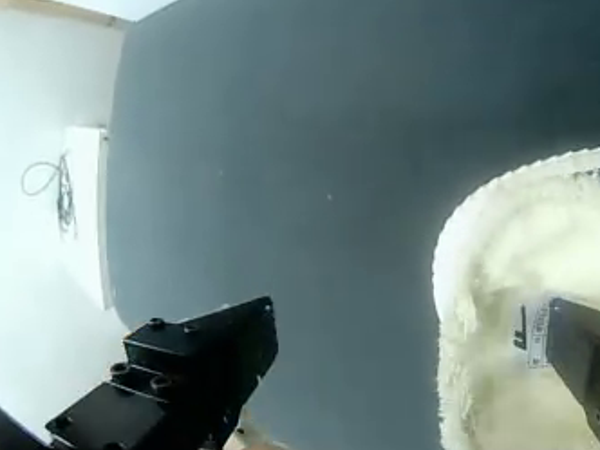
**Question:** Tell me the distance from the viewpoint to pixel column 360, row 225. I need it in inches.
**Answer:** 8.5 in

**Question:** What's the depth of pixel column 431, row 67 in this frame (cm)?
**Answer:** 17.7 cm

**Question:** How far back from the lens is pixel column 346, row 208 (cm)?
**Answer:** 22.1 cm

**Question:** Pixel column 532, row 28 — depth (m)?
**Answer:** 0.140 m

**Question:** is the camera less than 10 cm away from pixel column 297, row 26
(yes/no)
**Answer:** no

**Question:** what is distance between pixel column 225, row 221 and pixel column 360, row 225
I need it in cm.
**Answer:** 12.1 cm

